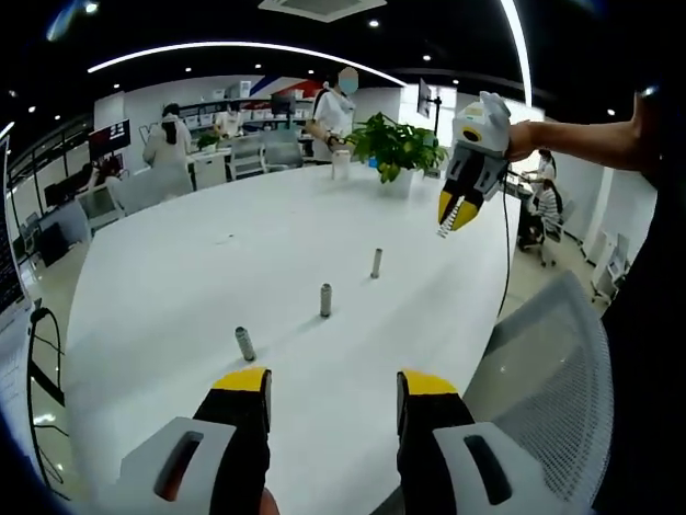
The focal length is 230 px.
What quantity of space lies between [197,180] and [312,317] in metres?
2.892

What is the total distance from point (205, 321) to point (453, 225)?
15.49 inches

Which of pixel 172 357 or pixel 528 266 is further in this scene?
pixel 528 266

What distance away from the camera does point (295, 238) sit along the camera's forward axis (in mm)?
547

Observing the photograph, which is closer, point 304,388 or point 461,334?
point 304,388

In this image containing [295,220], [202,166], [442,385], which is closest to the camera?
[442,385]

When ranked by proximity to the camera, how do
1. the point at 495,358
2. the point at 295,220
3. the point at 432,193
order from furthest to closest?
the point at 432,193 > the point at 295,220 > the point at 495,358

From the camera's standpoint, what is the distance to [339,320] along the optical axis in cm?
33.7

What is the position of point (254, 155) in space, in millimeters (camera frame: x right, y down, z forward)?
(-1171, -1384, 2734)

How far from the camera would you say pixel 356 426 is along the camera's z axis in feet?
0.658

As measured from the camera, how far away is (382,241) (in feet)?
1.832

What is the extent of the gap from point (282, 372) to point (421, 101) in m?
2.276

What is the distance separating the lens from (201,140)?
2740 mm

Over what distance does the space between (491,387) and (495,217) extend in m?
0.854

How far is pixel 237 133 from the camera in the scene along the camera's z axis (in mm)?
3592

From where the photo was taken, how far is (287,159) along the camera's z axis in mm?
2214

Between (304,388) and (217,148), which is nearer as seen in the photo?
(304,388)

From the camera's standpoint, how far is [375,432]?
195 millimetres

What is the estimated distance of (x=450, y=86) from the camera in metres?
4.151

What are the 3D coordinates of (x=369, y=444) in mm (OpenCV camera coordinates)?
(29, 193, 182)

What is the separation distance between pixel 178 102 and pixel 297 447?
244.60 inches

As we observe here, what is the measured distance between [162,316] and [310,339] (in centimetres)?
26.2

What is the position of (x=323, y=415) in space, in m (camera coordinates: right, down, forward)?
(-0.020, 0.173, 0.210)
